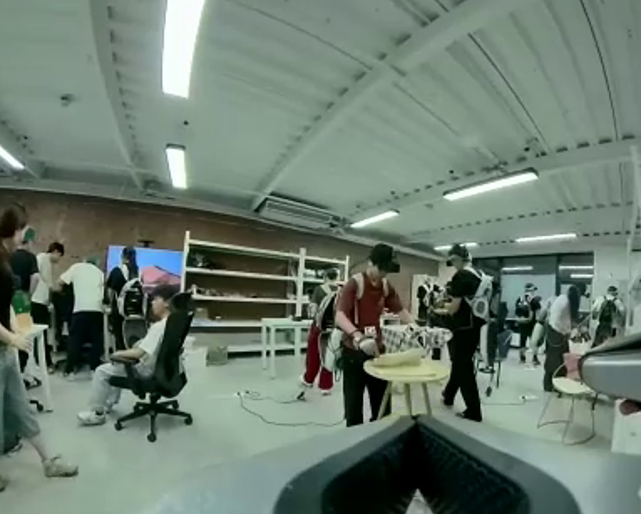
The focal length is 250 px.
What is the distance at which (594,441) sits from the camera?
0.894m

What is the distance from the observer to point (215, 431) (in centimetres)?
190.6

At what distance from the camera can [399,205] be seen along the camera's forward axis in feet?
13.989

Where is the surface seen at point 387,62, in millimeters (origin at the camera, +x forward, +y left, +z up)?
(1580, -373, 1408)

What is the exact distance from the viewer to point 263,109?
2.621 m

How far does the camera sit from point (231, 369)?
362.5 centimetres

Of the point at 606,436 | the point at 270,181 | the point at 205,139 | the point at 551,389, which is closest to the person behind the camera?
the point at 606,436

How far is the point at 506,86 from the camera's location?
1521 millimetres

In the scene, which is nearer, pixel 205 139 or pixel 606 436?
pixel 606 436

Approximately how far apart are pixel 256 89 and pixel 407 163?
1973 mm

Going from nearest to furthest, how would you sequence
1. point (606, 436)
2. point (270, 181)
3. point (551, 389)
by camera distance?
point (606, 436)
point (551, 389)
point (270, 181)

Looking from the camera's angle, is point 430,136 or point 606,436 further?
point 430,136

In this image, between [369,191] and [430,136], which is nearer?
[430,136]

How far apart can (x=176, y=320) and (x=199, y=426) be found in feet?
3.047

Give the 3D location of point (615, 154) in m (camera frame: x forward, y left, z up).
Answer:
(1.311, -2.681, 1.190)

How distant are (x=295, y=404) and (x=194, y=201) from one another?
4029 millimetres

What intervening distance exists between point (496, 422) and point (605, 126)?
10.236ft

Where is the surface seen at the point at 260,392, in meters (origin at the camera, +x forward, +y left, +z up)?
(2.813, 0.787, -1.552)

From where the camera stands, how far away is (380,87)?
70.69 inches

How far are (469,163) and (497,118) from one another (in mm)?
893

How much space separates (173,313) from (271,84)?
2147 millimetres

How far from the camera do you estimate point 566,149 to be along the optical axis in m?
1.813

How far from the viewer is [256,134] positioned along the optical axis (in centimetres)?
311.6
